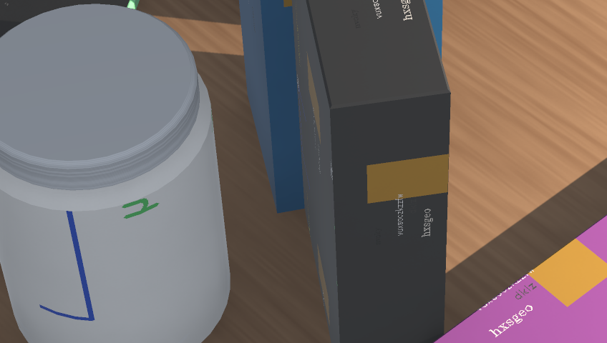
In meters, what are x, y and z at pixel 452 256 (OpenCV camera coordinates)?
(0.060, 0.034, 0.752)

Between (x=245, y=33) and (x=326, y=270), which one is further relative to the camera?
(x=245, y=33)

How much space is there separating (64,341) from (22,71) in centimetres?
10.9

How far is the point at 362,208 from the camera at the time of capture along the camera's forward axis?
0.62m

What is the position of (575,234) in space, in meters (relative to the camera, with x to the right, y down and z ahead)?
(0.110, 0.025, 0.757)

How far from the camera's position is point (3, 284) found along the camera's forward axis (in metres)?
0.75

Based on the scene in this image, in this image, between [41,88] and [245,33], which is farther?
[245,33]

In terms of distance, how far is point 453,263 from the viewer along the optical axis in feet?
2.46

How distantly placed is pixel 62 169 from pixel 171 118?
41 millimetres

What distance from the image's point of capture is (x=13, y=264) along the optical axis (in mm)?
682

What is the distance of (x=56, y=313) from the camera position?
688mm

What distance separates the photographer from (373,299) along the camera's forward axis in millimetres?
664

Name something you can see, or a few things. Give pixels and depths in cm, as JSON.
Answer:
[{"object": "jar", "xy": [108, 181], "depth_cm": 63.4}]

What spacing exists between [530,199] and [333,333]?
4.52 inches

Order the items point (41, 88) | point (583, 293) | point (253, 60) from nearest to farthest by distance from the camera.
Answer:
point (41, 88) < point (583, 293) < point (253, 60)

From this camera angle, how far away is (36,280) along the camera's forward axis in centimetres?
67.8

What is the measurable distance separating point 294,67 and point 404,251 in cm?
9.9

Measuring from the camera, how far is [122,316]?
0.69 metres
